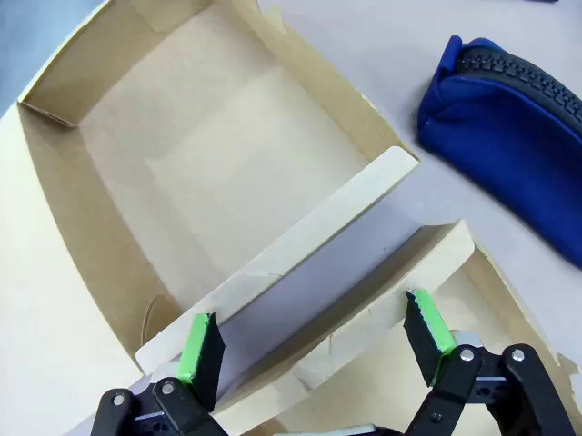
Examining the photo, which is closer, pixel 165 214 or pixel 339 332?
pixel 339 332

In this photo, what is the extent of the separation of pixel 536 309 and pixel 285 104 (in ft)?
0.872

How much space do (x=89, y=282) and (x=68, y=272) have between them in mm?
17

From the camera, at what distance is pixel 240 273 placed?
15.1cm

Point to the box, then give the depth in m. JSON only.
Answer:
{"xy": [101, 227], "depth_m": 0.222}

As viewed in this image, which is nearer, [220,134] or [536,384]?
[536,384]

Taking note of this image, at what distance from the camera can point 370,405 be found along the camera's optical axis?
0.224 m

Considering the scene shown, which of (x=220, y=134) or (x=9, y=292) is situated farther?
(x=220, y=134)

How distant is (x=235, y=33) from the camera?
0.256 m

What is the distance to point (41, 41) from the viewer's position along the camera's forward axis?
0.967 feet

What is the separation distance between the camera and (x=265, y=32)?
0.699ft

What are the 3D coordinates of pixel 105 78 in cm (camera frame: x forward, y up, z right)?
(25.2, 13.4, -17.2)

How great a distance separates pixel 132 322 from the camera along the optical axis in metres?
0.186

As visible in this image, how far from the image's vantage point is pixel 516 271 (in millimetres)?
218

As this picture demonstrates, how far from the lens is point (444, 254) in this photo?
0.145 m

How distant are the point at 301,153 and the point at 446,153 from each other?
0.108 meters

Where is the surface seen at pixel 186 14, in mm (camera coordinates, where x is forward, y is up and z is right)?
(253, 192, -96)

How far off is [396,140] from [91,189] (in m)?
0.235
